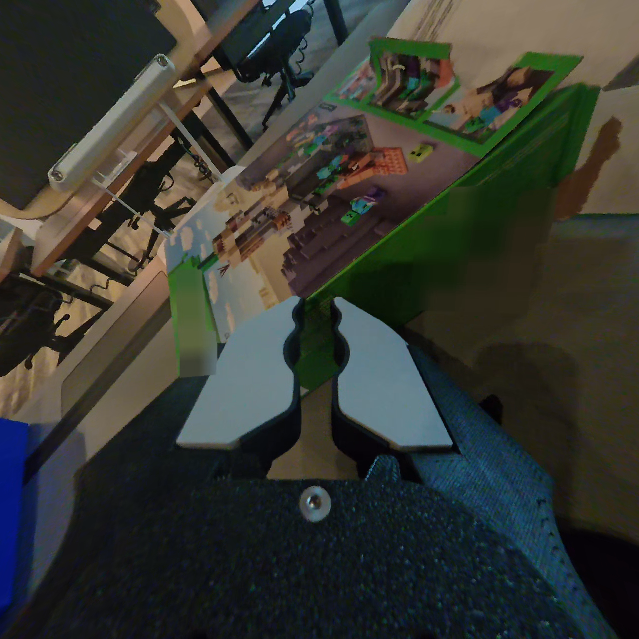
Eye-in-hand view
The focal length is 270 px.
If you measured from the camera, would the surface at 356,145 or the surface at 62,18 be closer?
a. the surface at 356,145
b. the surface at 62,18
a
The surface at 507,50 is how far from the camera?
a. 10 centimeters
b. 15 centimeters
b
Along the viewing direction, how far away is the surface at 9,283?
a. 76 centimeters
b. 455 centimeters
c. 138 centimeters
d. 250 centimeters
c
Please compute the straight-line distance between the surface at 9,283 and the surface at 356,145.
a. 100 centimeters
b. 142 centimeters
c. 201 centimeters
c
Checking: how far is the surface at 140,96 from my camera right now?
a. 19 centimeters
b. 33 centimeters
c. 11 centimeters
d. 7 centimeters
b
Would you say the surface at 536,381 or the surface at 151,446 is farther from the camera?
a. the surface at 151,446
b. the surface at 536,381
b
